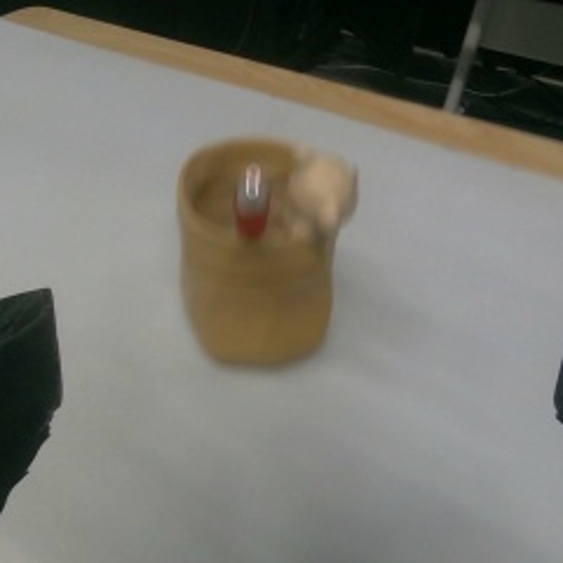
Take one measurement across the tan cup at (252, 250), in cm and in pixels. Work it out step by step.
Physical size ~ 6.0 cm
Edge pixels: (183, 253), (330, 248)
Apparent size = sqrt((330 - 183)**2 + (253 - 248)**2) = 147 px
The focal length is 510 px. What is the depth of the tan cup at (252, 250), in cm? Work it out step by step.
Distance from the camera = focal length * physical size / apparent size = 510 * 6.0 / 147 = 20.8 cm
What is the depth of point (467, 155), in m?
0.389
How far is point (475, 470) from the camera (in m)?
0.215
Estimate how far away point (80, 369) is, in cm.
24.3
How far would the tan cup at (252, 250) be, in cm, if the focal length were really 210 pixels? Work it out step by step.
Distance from the camera = focal length * physical size / apparent size = 210 * 6.0 / 147 = 8.6 cm
